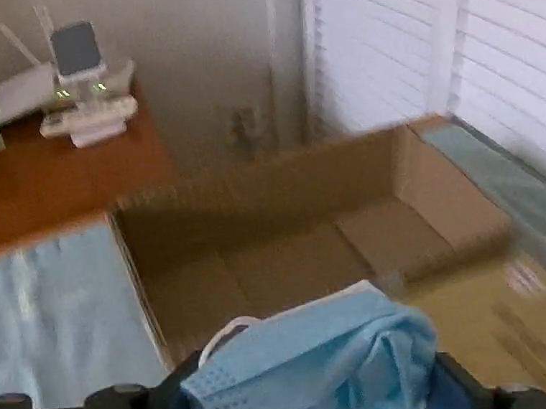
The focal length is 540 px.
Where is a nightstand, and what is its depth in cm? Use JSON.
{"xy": [11, 199], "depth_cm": 55.9}
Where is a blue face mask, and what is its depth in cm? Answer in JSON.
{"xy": [338, 367], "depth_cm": 12.4}
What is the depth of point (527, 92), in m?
0.477
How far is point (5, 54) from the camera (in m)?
0.746
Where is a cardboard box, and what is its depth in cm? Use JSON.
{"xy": [266, 237], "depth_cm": 39.5}
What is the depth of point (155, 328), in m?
0.247
